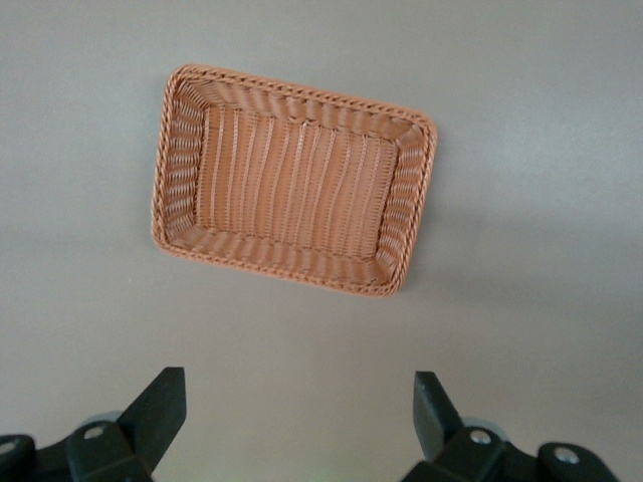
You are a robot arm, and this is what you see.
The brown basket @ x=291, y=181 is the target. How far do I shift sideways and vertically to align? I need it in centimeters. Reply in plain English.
The offset is 3.7 centimetres left and 11.9 centimetres up.
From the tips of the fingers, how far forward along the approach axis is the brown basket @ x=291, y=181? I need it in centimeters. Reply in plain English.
It's 40.4 centimetres.
